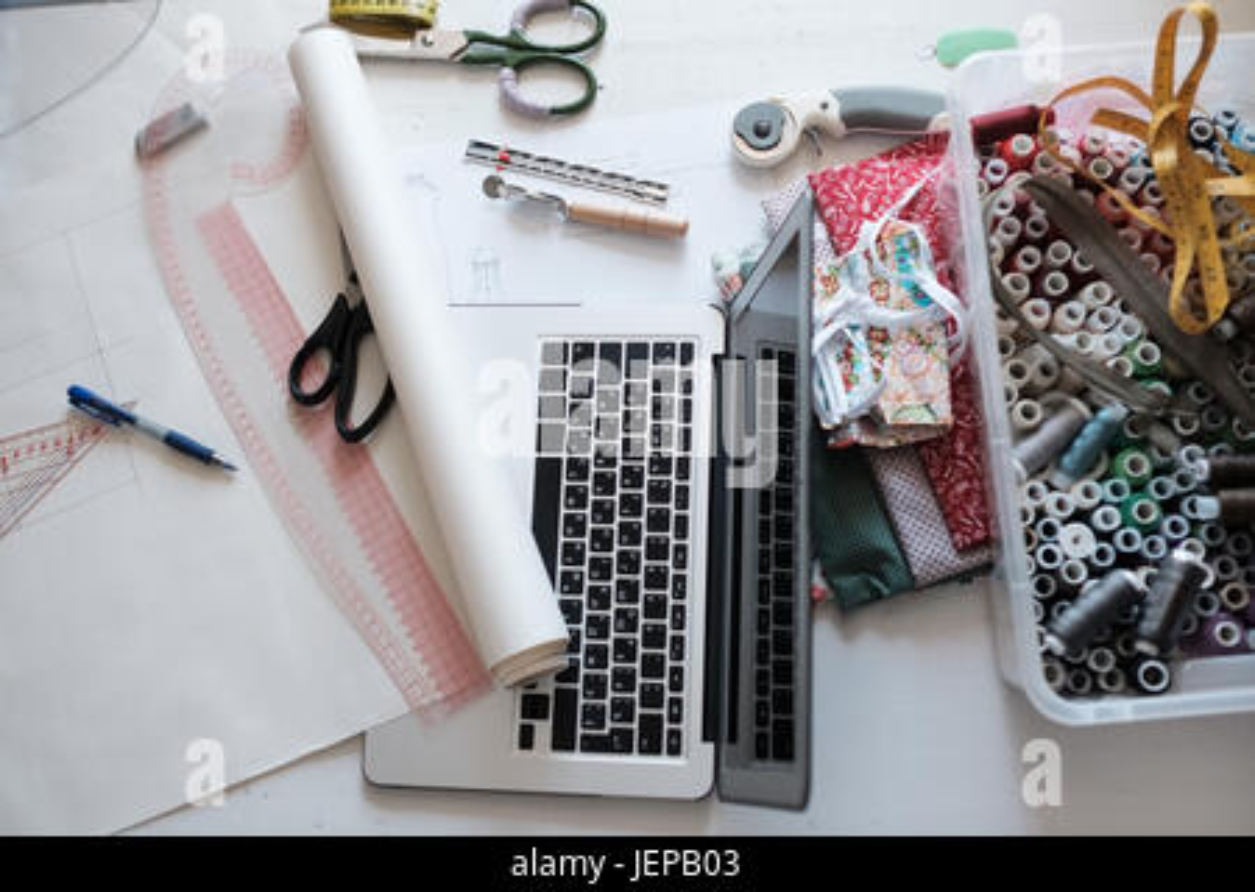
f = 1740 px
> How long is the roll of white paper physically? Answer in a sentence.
The longest measurement of the roll of white paper is around 44.6 cm.
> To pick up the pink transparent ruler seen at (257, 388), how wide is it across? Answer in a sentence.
The estimated width of the pink transparent ruler seen at (257, 388) is 11.5 cm.
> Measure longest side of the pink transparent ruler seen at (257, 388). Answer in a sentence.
The longest side of the pink transparent ruler seen at (257, 388) is approximately 46.1 cm.
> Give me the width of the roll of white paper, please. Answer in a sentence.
From the image, the width of the roll of white paper is estimated at 4.6 cm.
